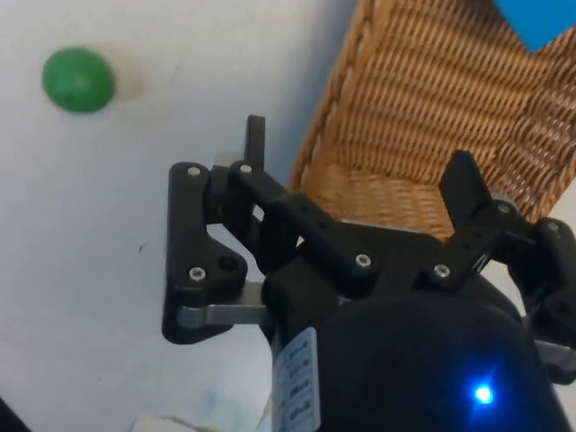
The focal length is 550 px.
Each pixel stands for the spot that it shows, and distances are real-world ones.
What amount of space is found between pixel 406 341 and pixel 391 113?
310 mm

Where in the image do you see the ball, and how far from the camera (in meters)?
(79,79), 0.348 meters

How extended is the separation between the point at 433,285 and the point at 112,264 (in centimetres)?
41.9

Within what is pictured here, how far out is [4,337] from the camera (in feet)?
1.849

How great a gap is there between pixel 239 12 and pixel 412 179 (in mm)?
182

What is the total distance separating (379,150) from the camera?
0.420 m

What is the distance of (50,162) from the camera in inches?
17.00

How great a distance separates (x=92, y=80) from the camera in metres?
0.351

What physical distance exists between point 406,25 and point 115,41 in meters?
0.192

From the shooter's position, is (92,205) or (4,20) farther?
(92,205)

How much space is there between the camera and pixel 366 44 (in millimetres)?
318

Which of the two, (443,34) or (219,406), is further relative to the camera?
(219,406)

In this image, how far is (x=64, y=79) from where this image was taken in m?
0.347

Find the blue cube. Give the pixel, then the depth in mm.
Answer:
[541, 20], 305 mm

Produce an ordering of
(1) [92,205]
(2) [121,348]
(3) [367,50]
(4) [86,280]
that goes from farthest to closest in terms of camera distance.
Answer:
1. (2) [121,348]
2. (4) [86,280]
3. (1) [92,205]
4. (3) [367,50]

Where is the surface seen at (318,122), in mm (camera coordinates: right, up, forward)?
(19, 58, 347)

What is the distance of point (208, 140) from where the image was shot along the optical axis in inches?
16.75

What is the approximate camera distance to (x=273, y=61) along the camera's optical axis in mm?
387

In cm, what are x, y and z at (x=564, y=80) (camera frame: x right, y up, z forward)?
(18.8, 9.2, 37.9)
